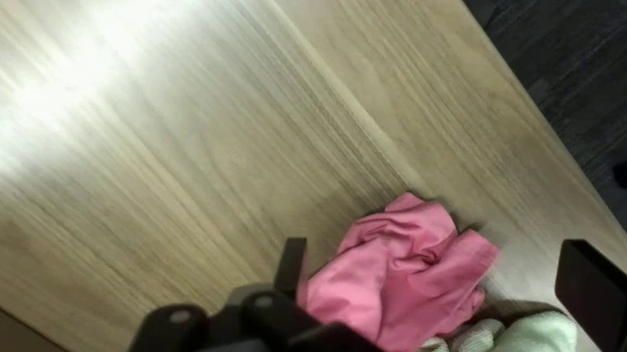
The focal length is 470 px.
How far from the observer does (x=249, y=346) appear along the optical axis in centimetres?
11.1

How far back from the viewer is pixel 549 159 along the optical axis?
37.5 centimetres

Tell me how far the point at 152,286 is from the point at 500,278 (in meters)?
0.293

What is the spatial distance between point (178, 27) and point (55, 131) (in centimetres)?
11.8

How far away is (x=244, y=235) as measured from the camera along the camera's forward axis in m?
0.380

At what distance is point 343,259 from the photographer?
0.346 meters

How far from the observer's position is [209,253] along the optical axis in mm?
383

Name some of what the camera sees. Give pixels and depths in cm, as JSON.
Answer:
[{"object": "pink cloth", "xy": [404, 271], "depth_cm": 37.9}]

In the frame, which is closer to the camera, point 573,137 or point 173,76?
point 173,76

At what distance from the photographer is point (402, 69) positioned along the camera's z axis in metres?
0.355

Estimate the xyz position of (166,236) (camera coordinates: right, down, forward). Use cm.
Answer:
(-11.6, 4.8, 37.8)

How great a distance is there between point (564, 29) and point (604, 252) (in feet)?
2.842

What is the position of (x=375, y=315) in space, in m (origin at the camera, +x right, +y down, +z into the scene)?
(0.048, 0.106, 0.351)

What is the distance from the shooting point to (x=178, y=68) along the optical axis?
1.147ft

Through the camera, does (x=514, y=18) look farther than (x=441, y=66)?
Yes

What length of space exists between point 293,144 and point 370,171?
0.211 feet

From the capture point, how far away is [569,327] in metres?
0.394

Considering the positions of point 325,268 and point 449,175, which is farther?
point 449,175
